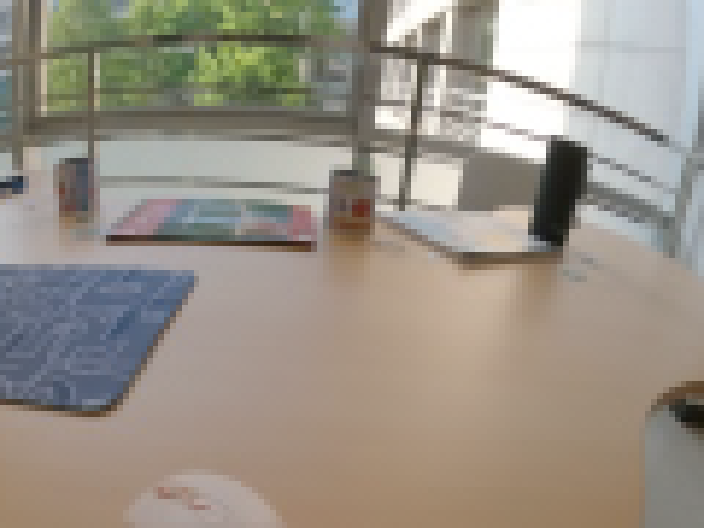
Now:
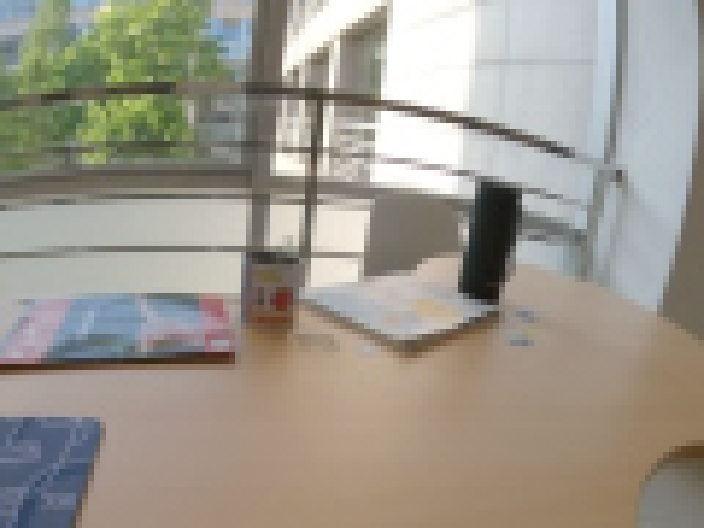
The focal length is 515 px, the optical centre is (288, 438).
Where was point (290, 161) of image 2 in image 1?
[392, 116]
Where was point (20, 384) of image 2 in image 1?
[129, 251]
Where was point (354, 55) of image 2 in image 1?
[467, 27]
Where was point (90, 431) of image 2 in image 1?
[187, 278]
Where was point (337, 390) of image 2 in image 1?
[397, 277]
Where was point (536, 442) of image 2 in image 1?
[567, 340]
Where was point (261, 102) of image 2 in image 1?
[366, 59]
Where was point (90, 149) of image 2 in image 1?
[201, 93]
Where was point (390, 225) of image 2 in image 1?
[480, 182]
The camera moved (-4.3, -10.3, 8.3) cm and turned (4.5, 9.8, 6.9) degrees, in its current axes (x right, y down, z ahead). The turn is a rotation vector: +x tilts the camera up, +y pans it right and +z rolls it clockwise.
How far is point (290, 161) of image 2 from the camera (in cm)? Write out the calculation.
In image 1: (392, 116)
Lens distortion: too large to triangulate
Depth ≈ 176.2 cm
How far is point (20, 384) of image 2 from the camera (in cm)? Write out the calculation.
In image 1: (129, 251)
Lens distortion: too large to triangulate
Depth ≈ 48.2 cm
